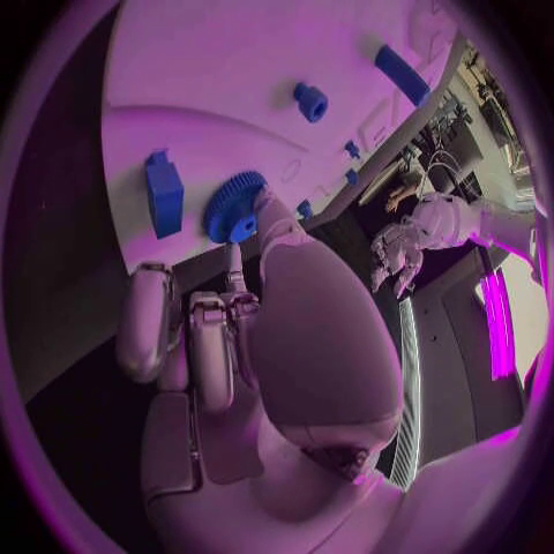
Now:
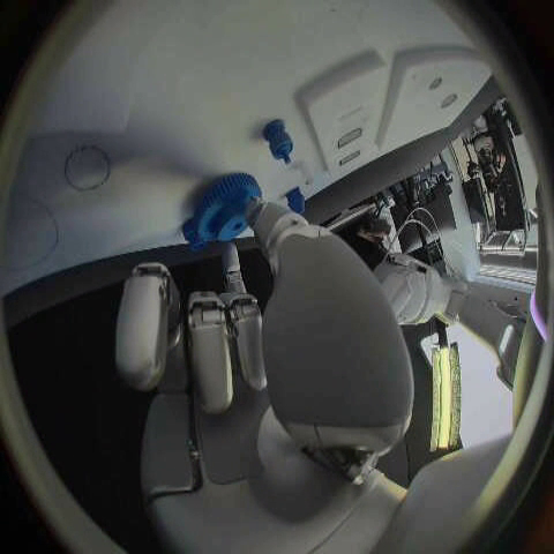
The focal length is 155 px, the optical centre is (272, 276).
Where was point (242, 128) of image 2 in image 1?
[338, 147]
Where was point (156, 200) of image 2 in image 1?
[298, 188]
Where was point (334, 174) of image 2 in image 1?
[370, 152]
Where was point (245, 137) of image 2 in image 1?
[338, 151]
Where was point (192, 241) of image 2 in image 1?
[306, 213]
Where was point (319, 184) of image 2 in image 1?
[362, 161]
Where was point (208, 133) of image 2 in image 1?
[328, 152]
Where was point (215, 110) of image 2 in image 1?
[333, 143]
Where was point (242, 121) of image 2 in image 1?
[339, 145]
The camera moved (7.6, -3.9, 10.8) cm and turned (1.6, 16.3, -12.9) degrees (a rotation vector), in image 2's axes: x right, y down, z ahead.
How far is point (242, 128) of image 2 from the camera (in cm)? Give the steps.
Same point in image 1: (338, 147)
Lens distortion: too large to triangulate
Depth ≈ 7.1 cm
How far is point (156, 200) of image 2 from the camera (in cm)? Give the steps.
Same point in image 1: (298, 188)
Lens distortion: too large to triangulate
Depth ≈ 8.2 cm
